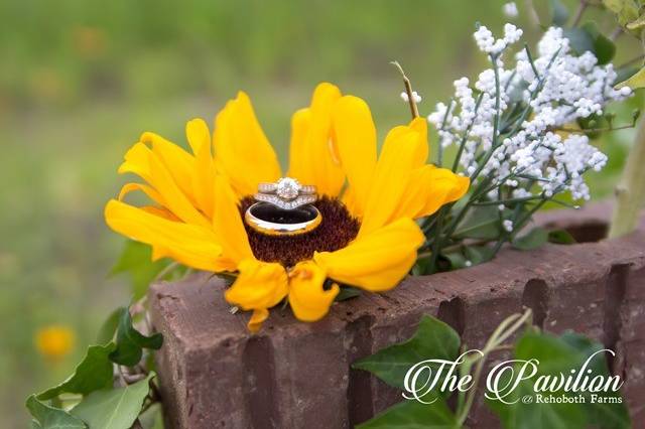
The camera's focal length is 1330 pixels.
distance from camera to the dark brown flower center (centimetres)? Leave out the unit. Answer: 37.9
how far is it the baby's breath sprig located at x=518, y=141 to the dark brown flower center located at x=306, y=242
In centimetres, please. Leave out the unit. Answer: 6.9
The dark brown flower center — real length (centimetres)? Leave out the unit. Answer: 3.2
